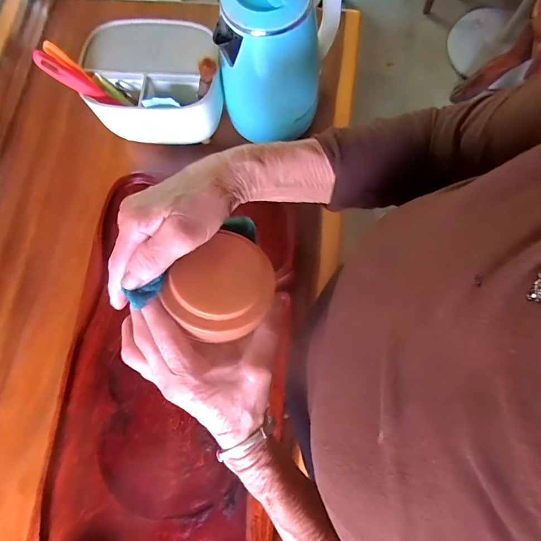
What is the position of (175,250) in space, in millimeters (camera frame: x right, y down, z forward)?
(-67, -14, 260)

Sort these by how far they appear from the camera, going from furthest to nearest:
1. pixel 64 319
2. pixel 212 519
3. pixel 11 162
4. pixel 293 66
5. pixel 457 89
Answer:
pixel 457 89 → pixel 11 162 → pixel 64 319 → pixel 293 66 → pixel 212 519

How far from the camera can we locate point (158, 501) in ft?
1.523

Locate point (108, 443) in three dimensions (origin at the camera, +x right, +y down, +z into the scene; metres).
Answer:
(-0.215, 0.230, 0.486)

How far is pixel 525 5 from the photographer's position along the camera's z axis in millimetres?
1338

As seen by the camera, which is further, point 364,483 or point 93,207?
point 93,207

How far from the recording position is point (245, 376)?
28.7cm

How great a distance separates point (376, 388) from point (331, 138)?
0.204 metres

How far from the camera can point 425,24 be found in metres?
1.434

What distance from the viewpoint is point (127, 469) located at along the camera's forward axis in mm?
477

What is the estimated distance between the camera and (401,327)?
20.9 centimetres

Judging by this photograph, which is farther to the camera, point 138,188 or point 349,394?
point 138,188

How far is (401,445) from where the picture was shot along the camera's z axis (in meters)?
0.188

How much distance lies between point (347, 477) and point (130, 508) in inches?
15.21

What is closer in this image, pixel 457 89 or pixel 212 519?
pixel 212 519

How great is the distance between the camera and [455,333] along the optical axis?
0.596 ft

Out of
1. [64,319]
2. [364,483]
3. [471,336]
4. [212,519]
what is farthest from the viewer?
[64,319]

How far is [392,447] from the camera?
192mm

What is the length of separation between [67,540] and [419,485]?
495 mm

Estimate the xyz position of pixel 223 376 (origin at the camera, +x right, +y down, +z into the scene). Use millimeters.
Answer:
(-37, 83, 285)

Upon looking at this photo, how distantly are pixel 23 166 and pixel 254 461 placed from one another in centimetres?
67.3

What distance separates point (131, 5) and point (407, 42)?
1107 millimetres

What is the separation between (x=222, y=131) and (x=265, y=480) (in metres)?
0.548
